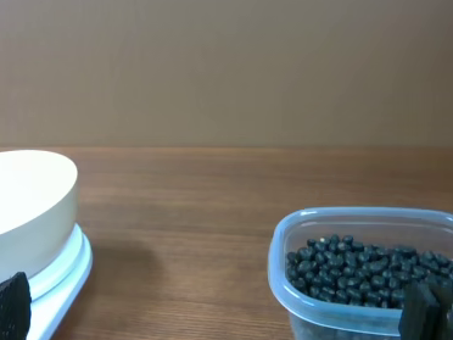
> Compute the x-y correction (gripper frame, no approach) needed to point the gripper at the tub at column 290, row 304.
43 millimetres right, 119 millimetres down.
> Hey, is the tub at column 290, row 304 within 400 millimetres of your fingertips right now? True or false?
True.
